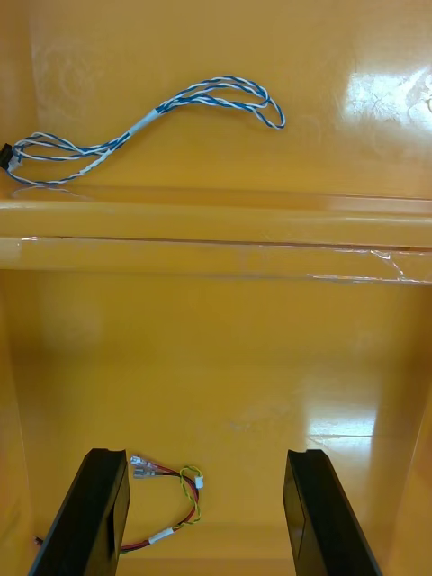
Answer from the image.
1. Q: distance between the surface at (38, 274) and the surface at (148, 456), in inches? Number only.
6.2
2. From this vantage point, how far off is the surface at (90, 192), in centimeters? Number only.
20.2
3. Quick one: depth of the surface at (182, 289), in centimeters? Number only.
23.0
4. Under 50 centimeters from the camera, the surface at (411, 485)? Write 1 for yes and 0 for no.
1
